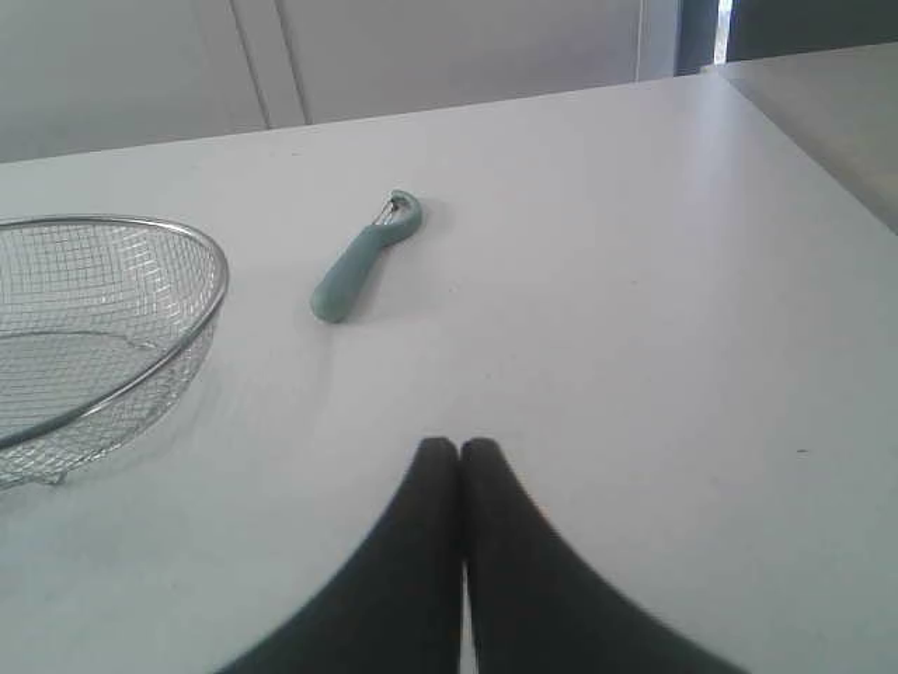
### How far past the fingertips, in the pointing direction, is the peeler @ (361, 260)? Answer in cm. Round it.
About 35 cm.

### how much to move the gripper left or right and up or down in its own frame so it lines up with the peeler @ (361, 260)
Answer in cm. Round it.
6 cm to the left; 6 cm down.

